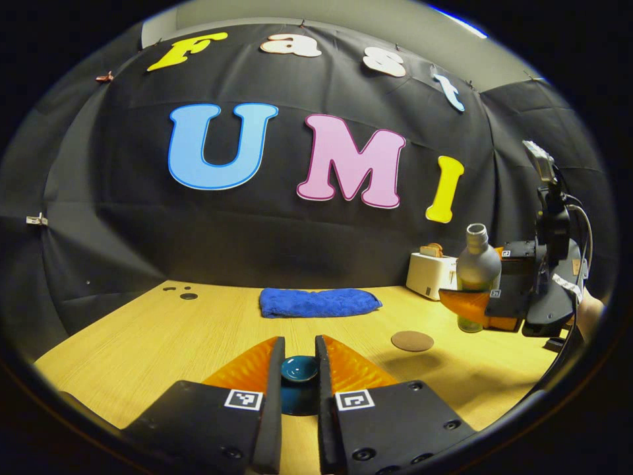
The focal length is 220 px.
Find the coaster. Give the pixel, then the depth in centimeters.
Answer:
[413, 340], 38.2 centimeters

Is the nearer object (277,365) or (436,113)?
(277,365)

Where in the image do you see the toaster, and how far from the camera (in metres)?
(430, 274), 0.670 metres

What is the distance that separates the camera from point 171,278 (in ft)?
1.935

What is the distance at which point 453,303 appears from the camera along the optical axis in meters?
0.209

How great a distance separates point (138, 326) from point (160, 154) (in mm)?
549

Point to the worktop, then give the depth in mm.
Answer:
(155, 336), 276 mm

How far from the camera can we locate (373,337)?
1.349ft

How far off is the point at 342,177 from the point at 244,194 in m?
0.311

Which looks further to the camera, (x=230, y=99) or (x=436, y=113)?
(x=436, y=113)

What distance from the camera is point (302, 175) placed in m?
0.616

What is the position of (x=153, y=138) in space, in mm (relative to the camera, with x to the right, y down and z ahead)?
(-500, -361, 434)

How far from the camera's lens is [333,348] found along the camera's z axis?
11.5cm

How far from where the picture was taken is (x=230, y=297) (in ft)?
1.910

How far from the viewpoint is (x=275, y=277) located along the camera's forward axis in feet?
2.217

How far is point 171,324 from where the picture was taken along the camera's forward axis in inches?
13.56

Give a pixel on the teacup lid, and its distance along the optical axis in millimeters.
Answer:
(299, 370), 99 millimeters

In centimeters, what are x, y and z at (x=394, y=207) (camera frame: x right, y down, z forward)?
(28.6, -12.4, 71.9)

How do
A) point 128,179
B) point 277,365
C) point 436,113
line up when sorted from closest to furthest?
point 277,365 → point 128,179 → point 436,113

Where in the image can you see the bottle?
(476,274)

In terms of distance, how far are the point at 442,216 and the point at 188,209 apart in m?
0.949

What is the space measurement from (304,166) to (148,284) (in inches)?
28.13
